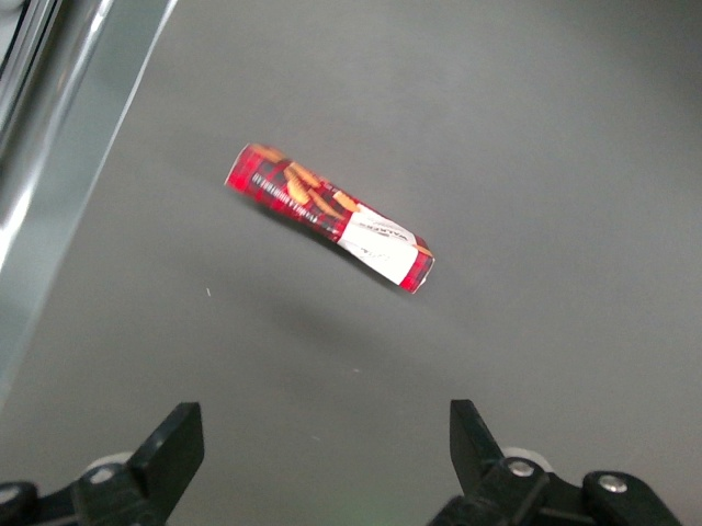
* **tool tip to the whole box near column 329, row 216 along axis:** 25.9 centimetres
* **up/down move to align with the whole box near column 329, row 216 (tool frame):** 6.1 centimetres up
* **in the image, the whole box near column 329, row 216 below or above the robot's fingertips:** above
